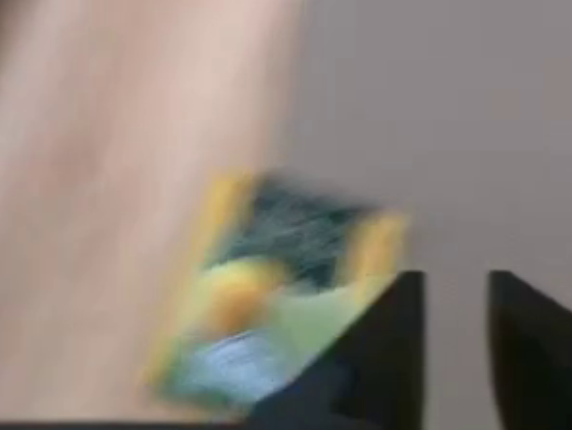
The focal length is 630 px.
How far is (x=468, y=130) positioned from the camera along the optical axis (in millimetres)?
183

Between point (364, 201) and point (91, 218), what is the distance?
0.309 feet

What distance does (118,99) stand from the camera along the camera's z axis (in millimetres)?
227

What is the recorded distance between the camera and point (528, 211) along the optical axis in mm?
174

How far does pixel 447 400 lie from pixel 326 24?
0.12 m

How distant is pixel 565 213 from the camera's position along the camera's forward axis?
171 millimetres

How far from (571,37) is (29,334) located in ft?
0.66

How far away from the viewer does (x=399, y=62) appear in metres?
0.19

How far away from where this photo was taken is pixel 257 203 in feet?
0.67

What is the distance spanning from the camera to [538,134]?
0.18 metres

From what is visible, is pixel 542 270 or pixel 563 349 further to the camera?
pixel 542 270

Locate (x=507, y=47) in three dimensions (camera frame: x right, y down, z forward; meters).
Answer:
(0.068, -0.052, 0.182)

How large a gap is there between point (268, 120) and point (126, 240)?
6.2 centimetres

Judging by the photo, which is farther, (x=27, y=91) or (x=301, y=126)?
(x=27, y=91)

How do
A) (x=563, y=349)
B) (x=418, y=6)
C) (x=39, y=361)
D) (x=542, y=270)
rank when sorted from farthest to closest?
(x=39, y=361)
(x=418, y=6)
(x=542, y=270)
(x=563, y=349)

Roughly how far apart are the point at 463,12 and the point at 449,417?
123 mm

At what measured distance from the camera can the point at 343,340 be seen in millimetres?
79

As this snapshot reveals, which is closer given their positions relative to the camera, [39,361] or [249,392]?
[249,392]

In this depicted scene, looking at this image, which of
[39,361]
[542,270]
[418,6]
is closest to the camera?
[542,270]

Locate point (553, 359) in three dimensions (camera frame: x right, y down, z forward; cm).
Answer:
(3.1, 1.7, 6.8)

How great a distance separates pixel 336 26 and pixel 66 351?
138 millimetres

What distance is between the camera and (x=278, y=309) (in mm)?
197

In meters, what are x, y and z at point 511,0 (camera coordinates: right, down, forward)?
(0.070, -0.067, 0.184)
